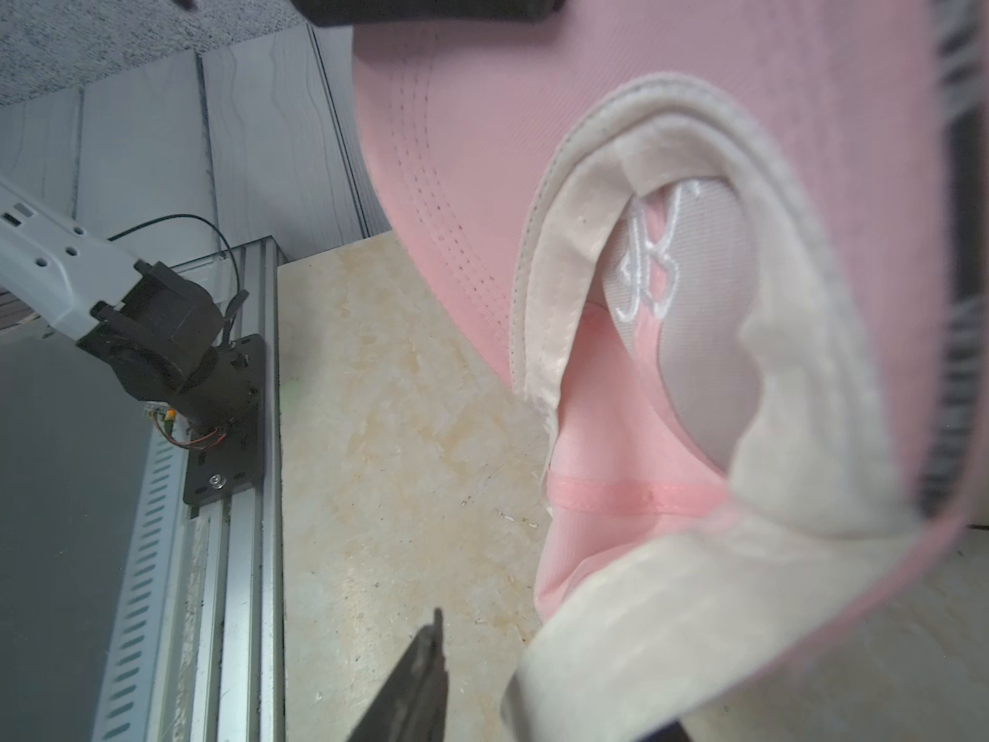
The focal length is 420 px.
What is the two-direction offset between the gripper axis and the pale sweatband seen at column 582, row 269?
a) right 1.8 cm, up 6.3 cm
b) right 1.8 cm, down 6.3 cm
a
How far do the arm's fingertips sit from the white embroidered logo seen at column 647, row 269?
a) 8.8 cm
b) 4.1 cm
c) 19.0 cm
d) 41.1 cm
a
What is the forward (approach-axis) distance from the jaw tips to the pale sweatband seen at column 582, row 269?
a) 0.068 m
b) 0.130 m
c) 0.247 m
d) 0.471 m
a
